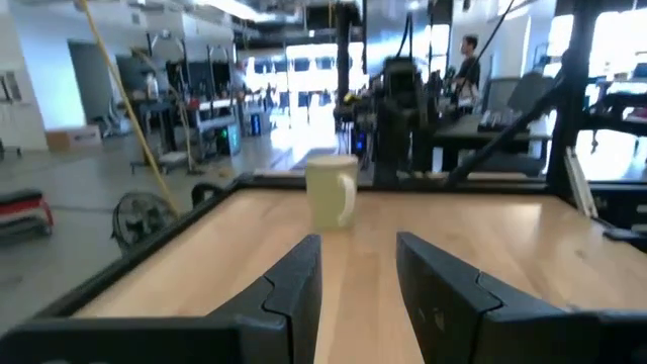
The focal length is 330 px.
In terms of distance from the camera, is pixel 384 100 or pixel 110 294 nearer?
pixel 110 294

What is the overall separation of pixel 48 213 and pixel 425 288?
147.82 inches

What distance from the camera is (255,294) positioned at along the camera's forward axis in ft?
0.21

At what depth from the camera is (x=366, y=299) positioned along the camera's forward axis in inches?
15.32

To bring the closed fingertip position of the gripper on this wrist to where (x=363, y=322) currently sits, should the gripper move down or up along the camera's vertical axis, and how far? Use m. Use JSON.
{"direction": "down", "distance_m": 0.128}

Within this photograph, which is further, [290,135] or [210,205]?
[290,135]

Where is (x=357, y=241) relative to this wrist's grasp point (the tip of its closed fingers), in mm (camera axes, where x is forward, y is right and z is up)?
(425, 41, -71)

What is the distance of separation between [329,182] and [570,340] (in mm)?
504

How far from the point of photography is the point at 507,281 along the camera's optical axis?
41.2 cm

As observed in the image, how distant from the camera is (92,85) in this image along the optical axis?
5.60m

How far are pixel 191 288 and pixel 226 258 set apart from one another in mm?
83

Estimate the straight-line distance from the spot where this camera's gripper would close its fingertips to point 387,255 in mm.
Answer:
396

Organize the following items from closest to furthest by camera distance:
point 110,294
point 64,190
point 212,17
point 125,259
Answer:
point 110,294 < point 125,259 < point 64,190 < point 212,17

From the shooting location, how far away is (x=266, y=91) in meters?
5.08

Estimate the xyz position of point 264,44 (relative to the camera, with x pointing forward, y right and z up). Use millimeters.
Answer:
(5056, -959, 2181)

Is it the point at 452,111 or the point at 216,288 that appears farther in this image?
the point at 452,111

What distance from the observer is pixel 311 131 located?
5.24m

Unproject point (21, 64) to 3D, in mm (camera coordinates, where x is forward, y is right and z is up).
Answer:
(4971, -4664, 1862)

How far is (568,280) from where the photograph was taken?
40.9cm

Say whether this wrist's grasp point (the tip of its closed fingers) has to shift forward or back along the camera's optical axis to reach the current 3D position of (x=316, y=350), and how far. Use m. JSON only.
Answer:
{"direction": "forward", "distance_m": 0.208}

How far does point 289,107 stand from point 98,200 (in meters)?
2.82

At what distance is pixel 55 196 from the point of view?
12.164 feet

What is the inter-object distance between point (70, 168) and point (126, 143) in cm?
113.6

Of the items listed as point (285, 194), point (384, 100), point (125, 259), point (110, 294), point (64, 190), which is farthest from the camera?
point (64, 190)

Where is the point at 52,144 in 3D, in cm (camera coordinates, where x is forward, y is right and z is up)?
(533.9, -452.2, 68.7)

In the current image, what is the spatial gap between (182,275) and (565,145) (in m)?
0.76

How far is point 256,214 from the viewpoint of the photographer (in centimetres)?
66.2
